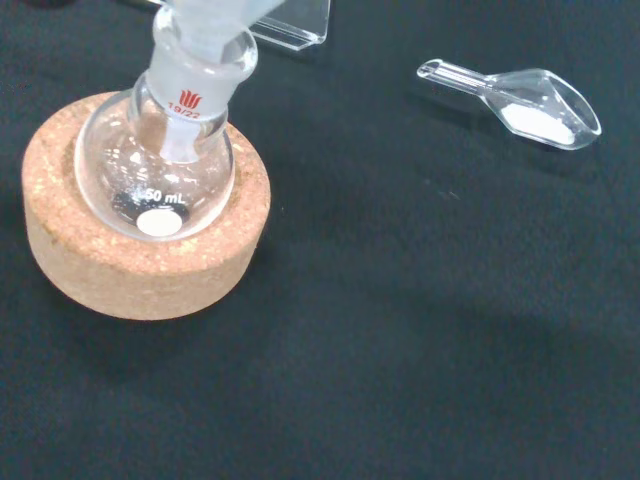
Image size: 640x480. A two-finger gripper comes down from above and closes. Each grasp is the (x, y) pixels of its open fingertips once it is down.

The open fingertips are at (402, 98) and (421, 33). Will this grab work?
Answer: No

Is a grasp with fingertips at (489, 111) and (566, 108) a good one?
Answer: No

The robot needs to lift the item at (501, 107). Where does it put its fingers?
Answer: [[495, 137], [504, 68]]

